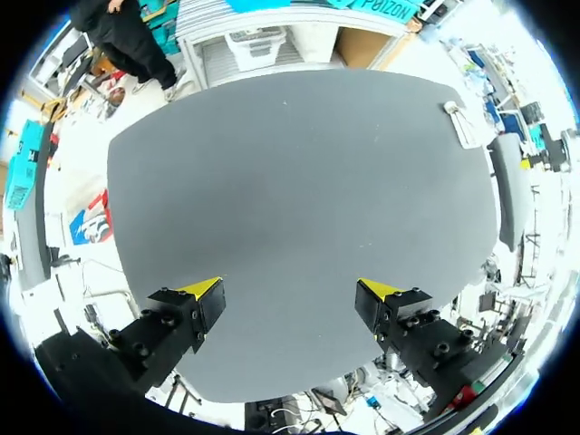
Prompt: Is the gap between the camera and the spot at pixel (x=318, y=322) smaller than 51 cm?
Response: Yes.

Prompt: Find the distance between the spot at pixel (x=234, y=188) and the camera. [cm] Just the number.
Response: 30.9

Prompt: How far away from the viewer does the spot at pixel (x=298, y=252) sit, in cm? Just the number.
Response: 32.0

Prompt: What's the range from the camera to the spot at pixel (x=208, y=149), in cm? Just the number.
Response: 30.4

